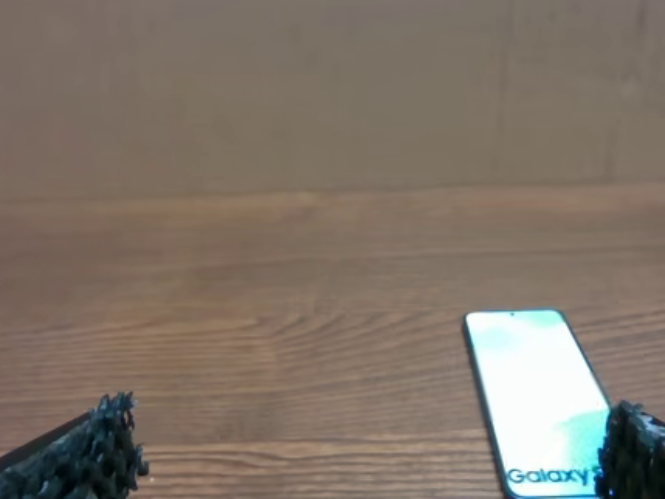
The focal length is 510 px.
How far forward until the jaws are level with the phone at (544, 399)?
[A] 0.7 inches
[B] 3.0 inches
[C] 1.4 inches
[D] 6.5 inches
D

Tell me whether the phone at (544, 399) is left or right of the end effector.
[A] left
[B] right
B

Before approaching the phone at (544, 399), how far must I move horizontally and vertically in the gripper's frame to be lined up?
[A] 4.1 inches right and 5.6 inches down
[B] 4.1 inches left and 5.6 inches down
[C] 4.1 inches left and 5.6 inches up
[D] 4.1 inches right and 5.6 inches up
A

